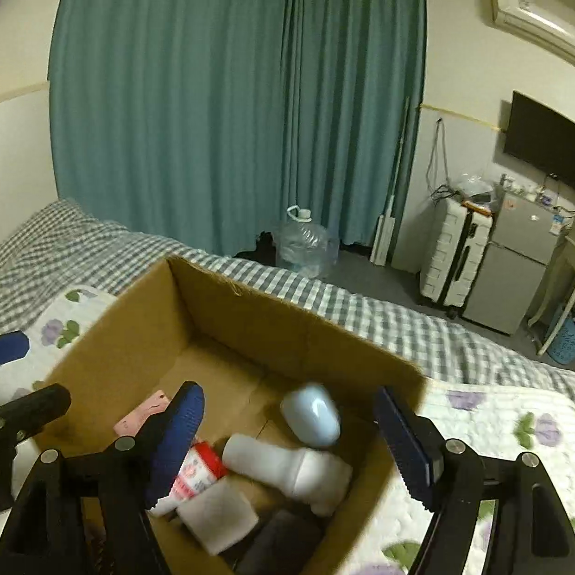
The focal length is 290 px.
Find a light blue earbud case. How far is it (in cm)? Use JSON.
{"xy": [311, 413], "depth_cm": 21.6}
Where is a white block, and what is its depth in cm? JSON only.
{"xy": [217, 518], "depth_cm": 16.6}
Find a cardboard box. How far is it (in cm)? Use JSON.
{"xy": [120, 338], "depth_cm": 20.2}
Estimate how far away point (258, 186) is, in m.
1.791
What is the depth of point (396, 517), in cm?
17.9
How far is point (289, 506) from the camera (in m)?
0.185
